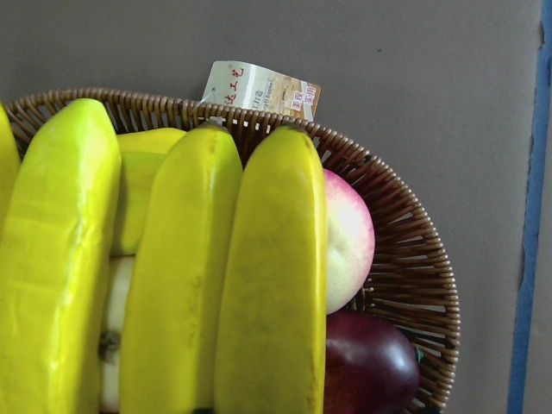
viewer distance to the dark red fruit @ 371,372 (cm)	19.3
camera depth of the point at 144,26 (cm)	26.3
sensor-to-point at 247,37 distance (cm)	26.2
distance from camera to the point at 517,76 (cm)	26.1
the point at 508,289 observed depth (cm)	25.6
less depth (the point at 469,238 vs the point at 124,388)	point at 124,388
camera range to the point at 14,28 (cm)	26.3
